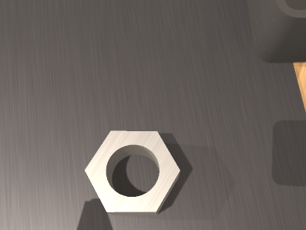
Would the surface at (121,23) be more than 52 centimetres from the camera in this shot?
No

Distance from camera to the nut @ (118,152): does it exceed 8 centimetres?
Yes

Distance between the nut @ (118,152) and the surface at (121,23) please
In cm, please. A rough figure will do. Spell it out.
Eight centimetres

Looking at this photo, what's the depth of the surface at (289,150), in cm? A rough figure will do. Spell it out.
Nineteen centimetres

